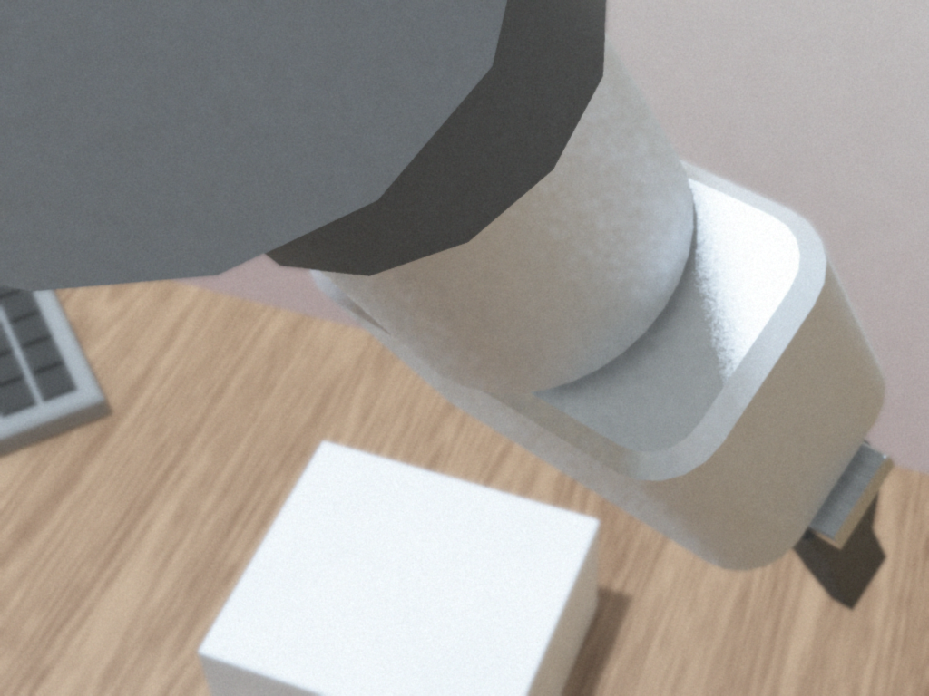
Say which is more distant from the camera: the spot at (503,319) or the spot at (558,569).
Options: the spot at (558,569) | the spot at (503,319)
the spot at (558,569)
What distance is the spot at (45,429) from the camera at?
Options: 714 millimeters | 339 millimeters
714 millimeters
Please compare the spot at (844,378) and the spot at (345,561) and say which is nearer to the camera.
Options: the spot at (345,561) | the spot at (844,378)
the spot at (844,378)
Measure the straight-line distance from the spot at (844,378) to the spot at (345,561).
Options: 628 millimeters | 358 millimeters
358 millimeters
What is the direct line distance between the spot at (558,569) and the spot at (503,319)?
Options: 377 millimeters | 167 millimeters | 251 millimeters
377 millimeters
The spot at (480,490) — depth?
Options: 1003 millimeters | 614 millimeters
614 millimeters
what is distance of the spot at (14,365) to the camera
Options: 1152 millimeters | 1821 millimeters | 729 millimeters | 2878 millimeters
729 millimeters
